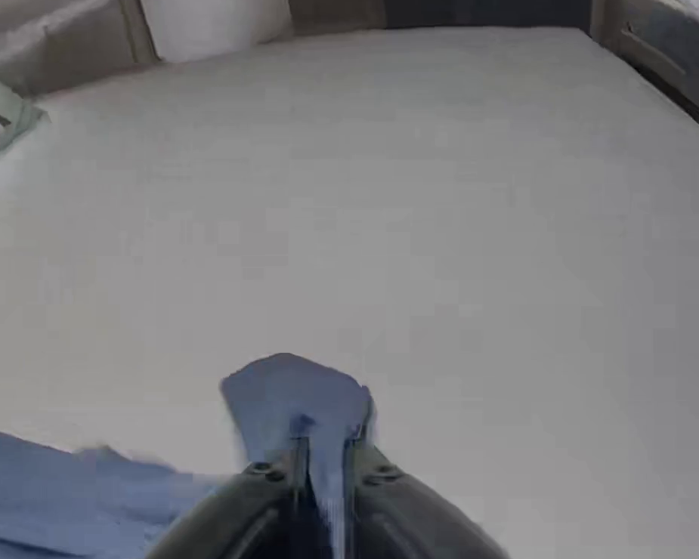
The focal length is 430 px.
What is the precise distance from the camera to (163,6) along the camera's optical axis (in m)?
2.092

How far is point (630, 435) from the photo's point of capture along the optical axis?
23.8 centimetres

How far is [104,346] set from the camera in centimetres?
34.6

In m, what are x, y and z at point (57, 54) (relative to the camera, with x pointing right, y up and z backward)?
(-1.408, 1.073, -1.561)

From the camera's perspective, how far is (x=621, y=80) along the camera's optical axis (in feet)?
2.122

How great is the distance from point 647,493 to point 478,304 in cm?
19.2

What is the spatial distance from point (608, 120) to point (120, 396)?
69.3 cm

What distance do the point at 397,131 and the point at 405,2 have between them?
7.057 ft

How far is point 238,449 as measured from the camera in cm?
27.1

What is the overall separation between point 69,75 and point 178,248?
1.982m

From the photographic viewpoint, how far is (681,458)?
0.217m

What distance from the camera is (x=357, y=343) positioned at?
12.75 inches

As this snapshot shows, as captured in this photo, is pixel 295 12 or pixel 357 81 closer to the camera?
pixel 357 81

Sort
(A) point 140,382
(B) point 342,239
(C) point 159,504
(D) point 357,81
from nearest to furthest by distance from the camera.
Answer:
(C) point 159,504
(A) point 140,382
(B) point 342,239
(D) point 357,81

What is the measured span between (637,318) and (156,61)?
2.839 meters

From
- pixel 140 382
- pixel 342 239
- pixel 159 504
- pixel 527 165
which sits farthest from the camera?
pixel 527 165

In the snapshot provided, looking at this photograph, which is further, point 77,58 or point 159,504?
point 77,58

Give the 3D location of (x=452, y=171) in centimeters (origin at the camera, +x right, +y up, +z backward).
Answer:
(11.8, 12.3, -47.2)

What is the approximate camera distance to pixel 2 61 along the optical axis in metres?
1.242

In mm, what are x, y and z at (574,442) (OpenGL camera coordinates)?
(146, -107, -244)

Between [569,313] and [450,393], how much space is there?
0.123 meters

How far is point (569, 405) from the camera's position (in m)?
0.263
